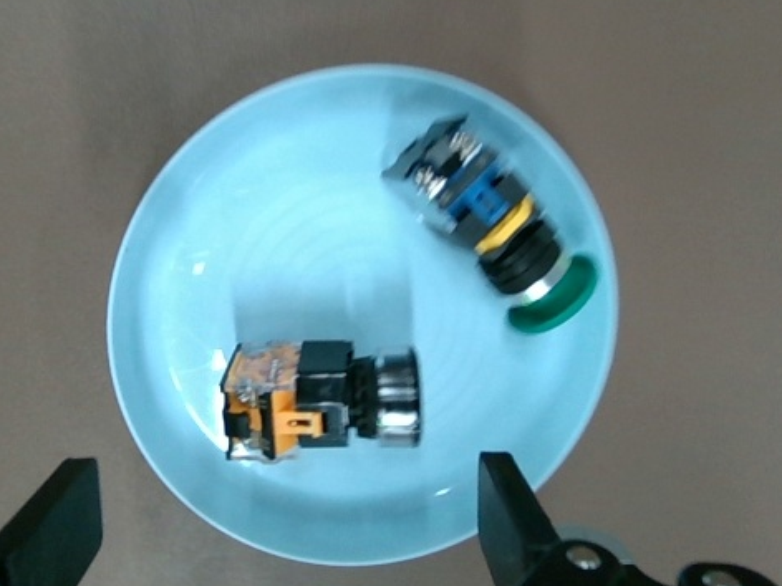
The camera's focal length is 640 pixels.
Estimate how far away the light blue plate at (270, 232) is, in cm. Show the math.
Physical size ≈ 18.2 cm
Edges: (153, 465), (569, 161)
Apparent size = sqrt((569 - 153)^2 + (465 - 161)^2) = 515 px
Distance = focal length * physical size / apparent size = 640 * 18.2 / 515 = 22.6 cm
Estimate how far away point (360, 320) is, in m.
0.25
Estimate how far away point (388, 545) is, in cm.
24.7
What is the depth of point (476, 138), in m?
0.21
